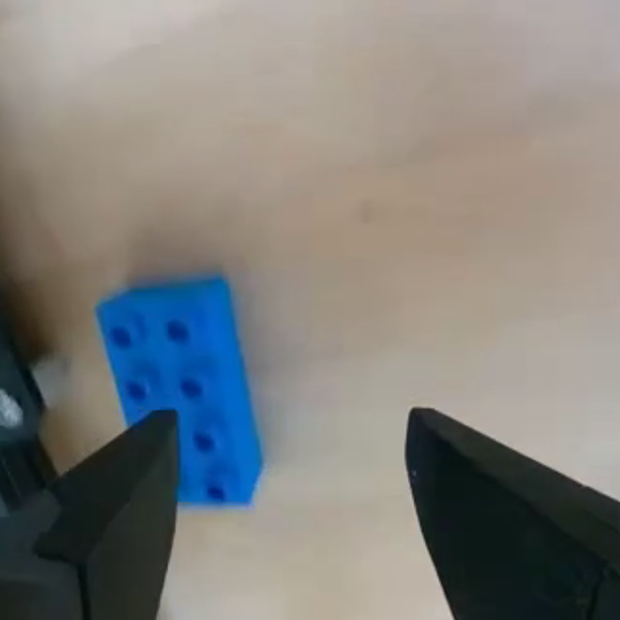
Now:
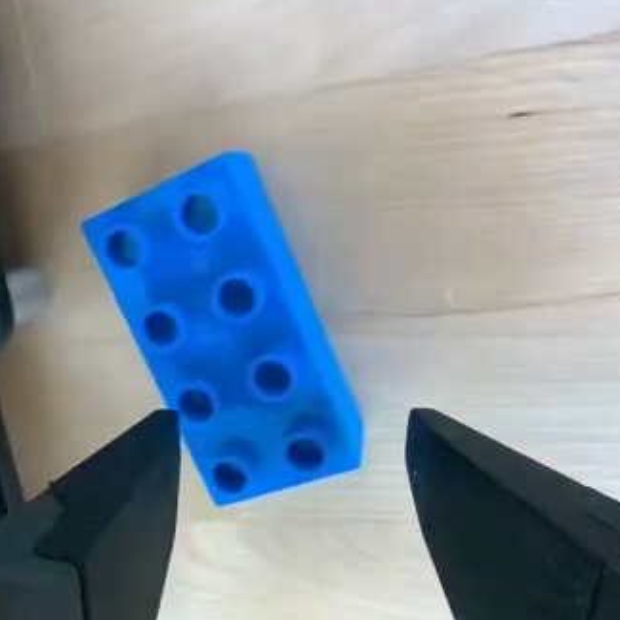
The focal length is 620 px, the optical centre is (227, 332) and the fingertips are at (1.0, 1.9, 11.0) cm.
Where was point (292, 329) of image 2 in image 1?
[220, 411]
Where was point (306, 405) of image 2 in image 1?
[220, 461]
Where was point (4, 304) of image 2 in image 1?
[34, 391]
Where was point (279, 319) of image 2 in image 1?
[213, 404]
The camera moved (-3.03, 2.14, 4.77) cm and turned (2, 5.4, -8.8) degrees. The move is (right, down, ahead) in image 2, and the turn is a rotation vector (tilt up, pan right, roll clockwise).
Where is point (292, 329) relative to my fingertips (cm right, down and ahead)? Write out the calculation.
In image 1: (220, 411)
Lens distortion: small
Without the rotation = (220, 411) rotated by (-2, -5.4, 8.8) degrees = (148, 427)
Disparity in x = 148 − 292 = -144 px
Pixels from centre = 148 − 227 = -79 px
Depth = (focal length × move right − pixels from centre × move ahead) ÷ disparity = (620 × (-3.03) − (-79) × 4.77) ÷ (-144) = (-1878.6 − (-376.83)) ÷ (-144) = -1501.77 ÷ (-144) = 10.4 cm
Right of the camera = (x − centre x) × depth ÷ focal length = (292 − 227) × 10.4 ÷ 620 = 1.1 cm
Down from the camera = (y − centre y) × depth ÷ focal length = (329 − 332) × 10.4 ÷ 620 = -0.1 cm
Offset = (right, down, depth) − fingertips = (1.1, -0.1, 10.4) − (1.0, 1.9, 11.0) = (0.1, -2.0, -0.6) cm
Would the fingertips close on that exact spot? no
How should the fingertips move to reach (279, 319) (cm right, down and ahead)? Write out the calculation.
In image 1: (213, 404)
Lens distortion: small
Without the rotation = (213, 404) rotated by (-2, -5.4, 8.8) degrees = (142, 419)
Disparity in x = 142 − 279 = -137 px
Pixels from centre = 142 − 227 = -85 px
Depth = (focal length × move right − pixels from centre × move ahead) ÷ disparity = (620 × (-3.03) − (-85) × 4.77) ÷ (-137) = (-1878.6 − (-405.45)) ÷ (-137) = -1473.15 ÷ (-137) = 10.8 cm
Right of the camera = (x − centre x) × depth ÷ focal length = (279 − 227) × 10.8 ÷ 620 = 0.9 cm
Down from the camera = (y − centre y) × depth ÷ focal length = (319 − 332) × 10.8 ÷ 620 = -0.2 cm
Offset = (right, down, depth) − fingertips = (0.9, -0.2, 10.8) − (1.0, 1.9, 11.0) = (-0.1, -2.1, -0.2) cm
Would the fingertips close on that exact spot? no
